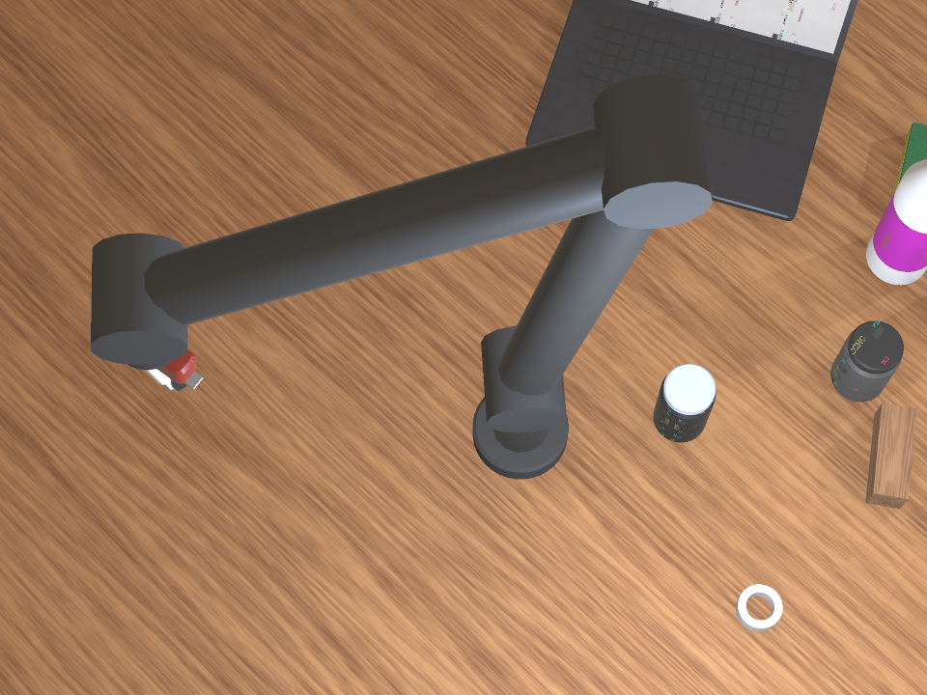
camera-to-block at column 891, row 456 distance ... 6.3 feet
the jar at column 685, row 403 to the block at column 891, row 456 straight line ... 0.8 feet
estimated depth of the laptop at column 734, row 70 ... 7.0 feet
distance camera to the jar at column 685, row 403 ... 6.2 feet
